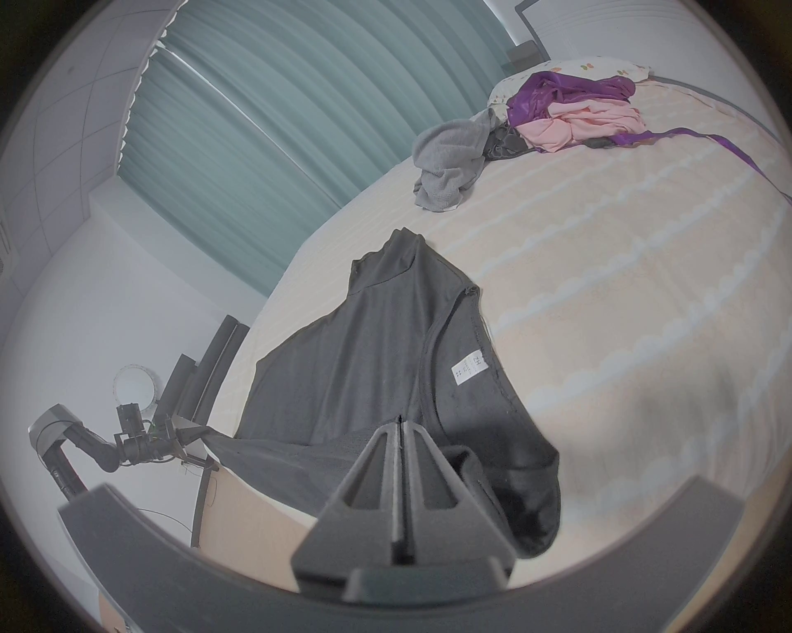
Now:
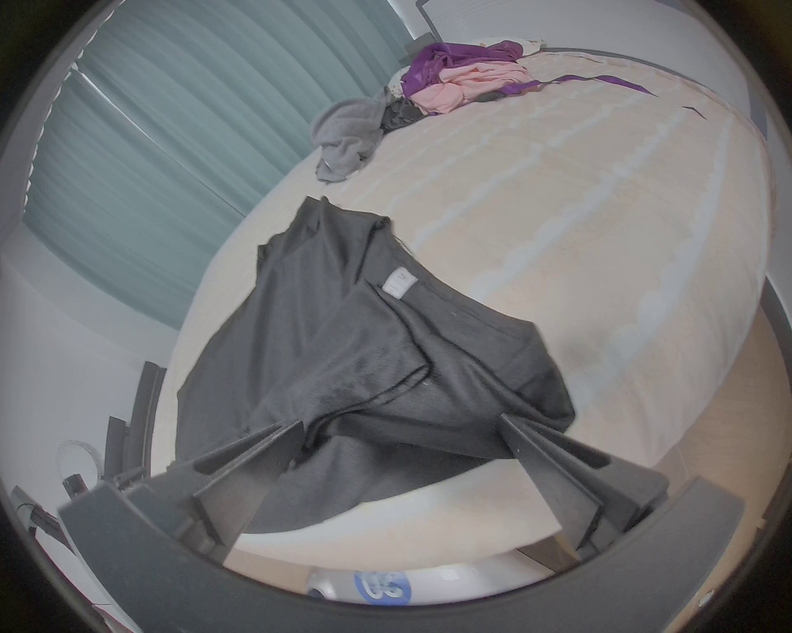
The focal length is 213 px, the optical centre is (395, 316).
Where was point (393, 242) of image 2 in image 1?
[477, 318]
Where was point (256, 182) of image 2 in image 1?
[352, 174]
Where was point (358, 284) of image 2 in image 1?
[438, 348]
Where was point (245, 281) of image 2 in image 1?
[337, 288]
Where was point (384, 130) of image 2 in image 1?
[486, 158]
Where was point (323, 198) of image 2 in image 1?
[420, 236]
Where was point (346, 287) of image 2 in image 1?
[427, 345]
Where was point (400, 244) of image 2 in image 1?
[482, 323]
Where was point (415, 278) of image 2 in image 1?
[486, 366]
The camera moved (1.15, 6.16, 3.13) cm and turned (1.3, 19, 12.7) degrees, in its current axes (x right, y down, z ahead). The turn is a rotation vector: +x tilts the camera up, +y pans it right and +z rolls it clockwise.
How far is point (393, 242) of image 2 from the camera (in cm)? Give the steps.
In image 1: (477, 318)
Lens distortion: small
With the camera's turn undone = (477, 318) rotated by (-1.3, -19, -12.7) degrees = (402, 313)
Parallax in y = 313 − 242 = 71 px
Pixels from centre = 313 − 316 = -3 px
Depth = (focal length × move down − pixels from centre × move ahead) ÷ parallax = (213 × 6.16 − (-3) × 3.13) ÷ 71 = (1312.08 − (-9.39)) ÷ 71 = 1321.47 ÷ 71 = 18.6 cm
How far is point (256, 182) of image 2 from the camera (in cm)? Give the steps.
In image 1: (352, 174)
Lens distortion: too large to triangulate
Depth by eye ≈ 116.8 cm
